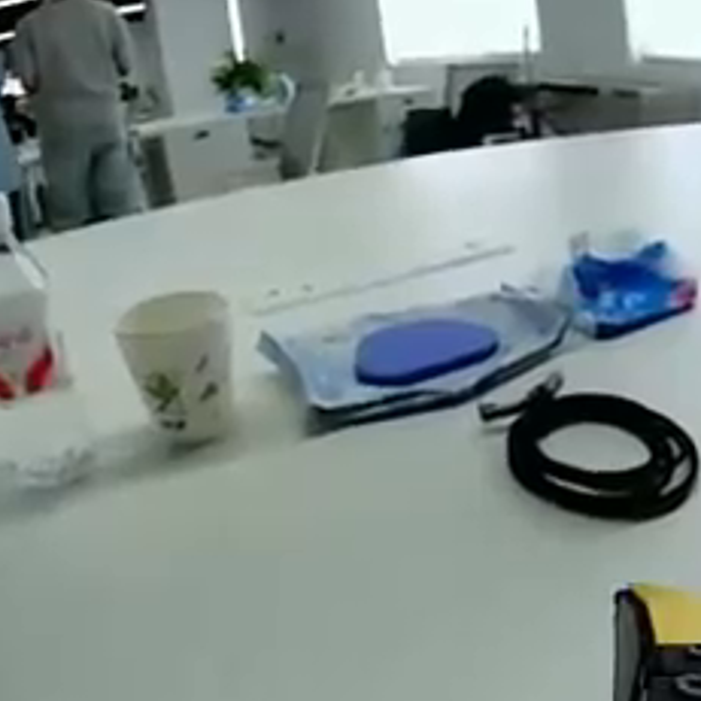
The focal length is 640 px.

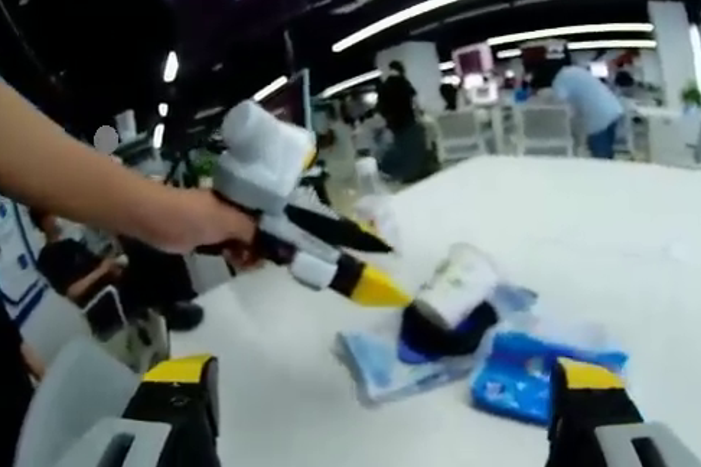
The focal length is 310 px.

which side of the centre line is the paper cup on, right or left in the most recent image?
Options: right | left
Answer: right
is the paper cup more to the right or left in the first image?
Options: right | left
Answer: left
